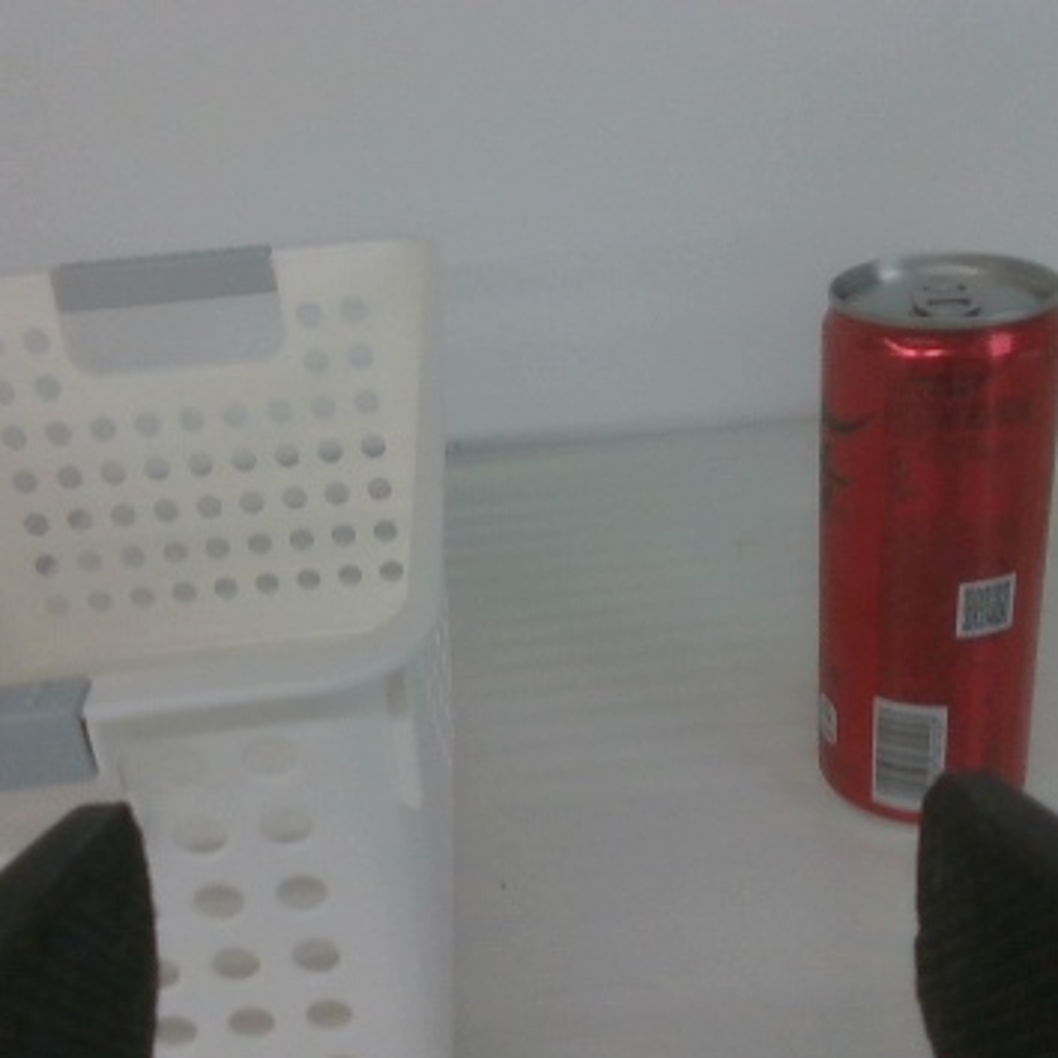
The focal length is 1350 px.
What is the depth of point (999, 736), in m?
0.364
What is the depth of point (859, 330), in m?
0.325
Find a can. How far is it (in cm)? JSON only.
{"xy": [942, 330], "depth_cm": 31.4}
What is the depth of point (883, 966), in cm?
33.2
